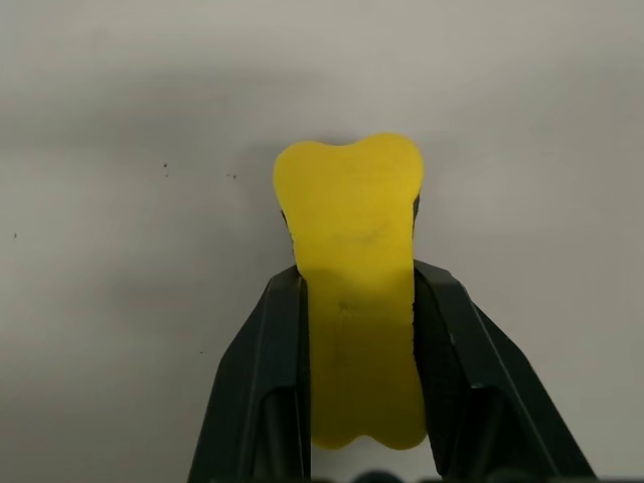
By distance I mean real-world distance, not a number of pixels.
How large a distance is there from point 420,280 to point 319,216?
2.6cm

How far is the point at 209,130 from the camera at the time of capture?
112 mm

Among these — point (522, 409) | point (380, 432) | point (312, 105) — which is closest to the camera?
point (522, 409)

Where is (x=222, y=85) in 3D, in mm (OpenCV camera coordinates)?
(-27, -45, 113)

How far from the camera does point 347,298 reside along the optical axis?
0.083m

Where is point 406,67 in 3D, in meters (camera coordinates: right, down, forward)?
(0.026, -0.051, 0.115)

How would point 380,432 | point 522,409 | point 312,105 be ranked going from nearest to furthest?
point 522,409, point 380,432, point 312,105

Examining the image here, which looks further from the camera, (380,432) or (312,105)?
(312,105)

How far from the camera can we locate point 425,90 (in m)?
0.115

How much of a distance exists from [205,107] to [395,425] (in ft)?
0.313

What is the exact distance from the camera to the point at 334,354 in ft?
0.273

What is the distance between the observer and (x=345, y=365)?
0.273ft

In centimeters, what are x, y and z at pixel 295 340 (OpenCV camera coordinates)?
(-0.4, 1.7, 6.6)

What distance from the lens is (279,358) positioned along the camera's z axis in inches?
2.51

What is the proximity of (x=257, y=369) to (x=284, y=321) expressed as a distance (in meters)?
0.011

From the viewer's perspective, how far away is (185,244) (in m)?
0.110

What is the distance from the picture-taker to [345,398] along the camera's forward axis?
83 mm

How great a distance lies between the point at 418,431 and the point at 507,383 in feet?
0.090

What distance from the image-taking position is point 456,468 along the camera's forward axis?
0.219ft

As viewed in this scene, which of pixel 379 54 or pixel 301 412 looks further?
pixel 379 54

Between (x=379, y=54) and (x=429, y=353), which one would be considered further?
(x=379, y=54)

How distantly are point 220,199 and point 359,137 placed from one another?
0.141 ft
